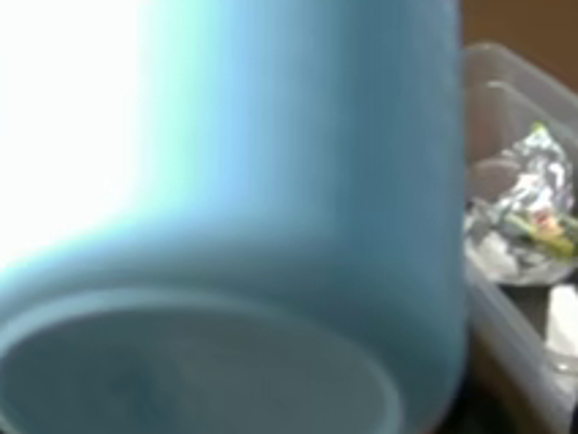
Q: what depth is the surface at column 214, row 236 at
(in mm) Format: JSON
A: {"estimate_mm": 76}
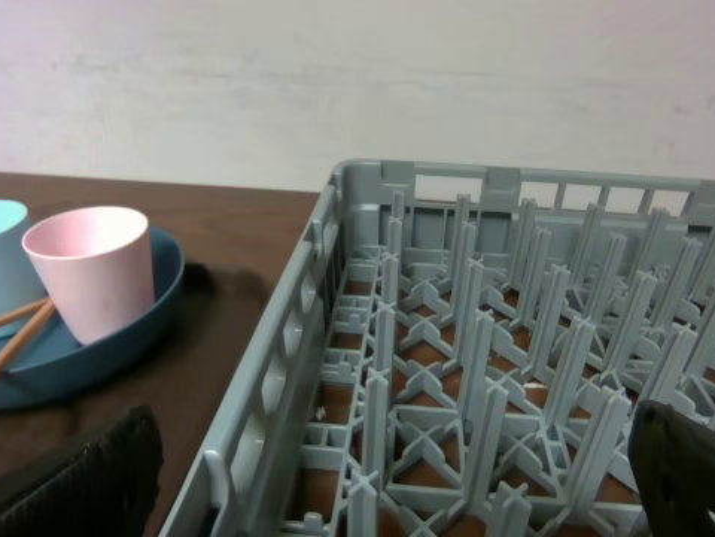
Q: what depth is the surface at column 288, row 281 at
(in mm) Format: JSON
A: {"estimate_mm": 266}
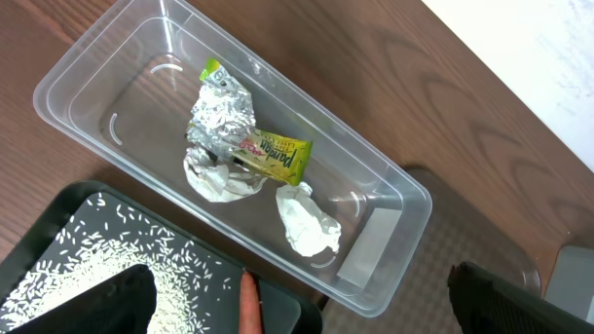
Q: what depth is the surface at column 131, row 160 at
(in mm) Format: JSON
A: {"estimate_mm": 314}
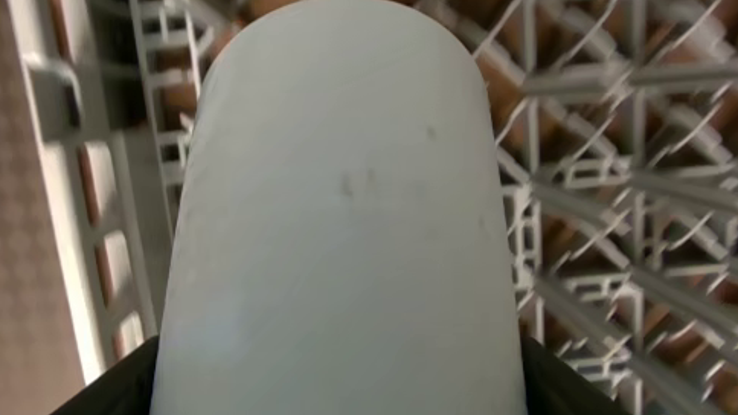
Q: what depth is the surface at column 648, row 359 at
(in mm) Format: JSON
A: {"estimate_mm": 295}
